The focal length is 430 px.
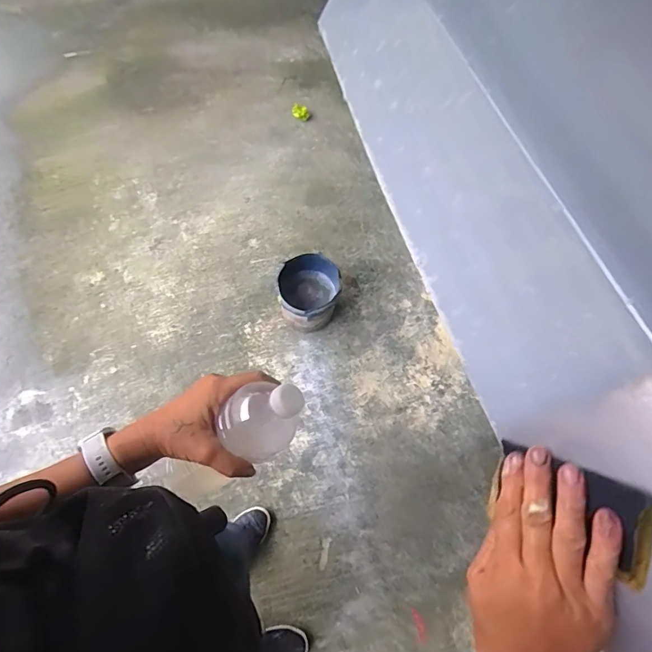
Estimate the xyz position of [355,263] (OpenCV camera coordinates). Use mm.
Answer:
(125, -264, 1802)

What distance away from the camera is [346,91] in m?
0.57

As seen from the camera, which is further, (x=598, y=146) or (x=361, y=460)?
(x=361, y=460)

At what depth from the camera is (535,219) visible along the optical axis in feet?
1.14

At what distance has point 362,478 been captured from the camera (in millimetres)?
1442

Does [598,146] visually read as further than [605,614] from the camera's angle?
Yes

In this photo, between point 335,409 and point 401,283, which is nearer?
point 335,409

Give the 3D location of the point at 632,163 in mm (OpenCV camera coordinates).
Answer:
(226, -120, 317)

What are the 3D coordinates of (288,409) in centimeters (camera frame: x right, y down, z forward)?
(-3.6, 7.9, 40.3)

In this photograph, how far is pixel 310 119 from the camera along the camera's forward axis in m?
2.11

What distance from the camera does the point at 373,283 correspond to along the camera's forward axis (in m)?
1.76

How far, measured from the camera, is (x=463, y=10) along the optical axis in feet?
1.39

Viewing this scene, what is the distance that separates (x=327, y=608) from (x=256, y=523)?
33.0 centimetres

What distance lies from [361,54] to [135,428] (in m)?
0.52

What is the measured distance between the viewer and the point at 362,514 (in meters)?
1.41

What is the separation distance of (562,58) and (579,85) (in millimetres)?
34

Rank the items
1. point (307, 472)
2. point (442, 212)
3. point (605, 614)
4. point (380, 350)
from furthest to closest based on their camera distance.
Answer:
1. point (380, 350)
2. point (307, 472)
3. point (442, 212)
4. point (605, 614)

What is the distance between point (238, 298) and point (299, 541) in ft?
2.97

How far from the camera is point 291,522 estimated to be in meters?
1.38

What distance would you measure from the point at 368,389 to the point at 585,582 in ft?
4.17

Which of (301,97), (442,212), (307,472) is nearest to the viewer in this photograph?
(442,212)

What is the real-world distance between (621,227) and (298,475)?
1.30 m

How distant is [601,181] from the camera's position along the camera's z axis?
1.062ft
